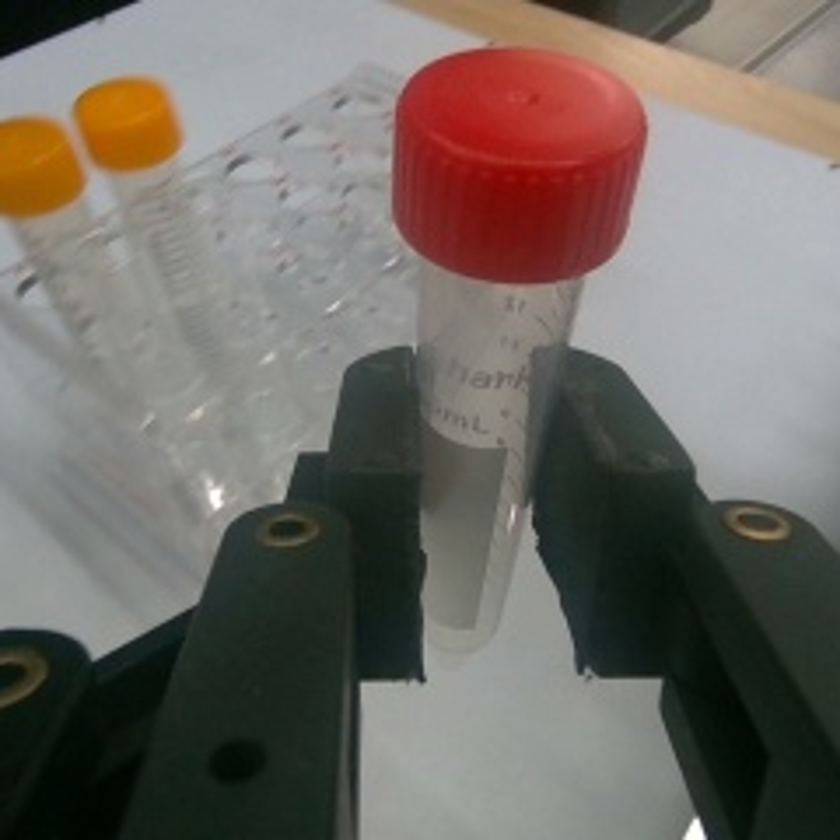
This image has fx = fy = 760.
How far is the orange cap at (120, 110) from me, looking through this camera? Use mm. 157 millimeters or so.
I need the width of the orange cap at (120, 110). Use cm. I'd put it at 1.9 centimeters.
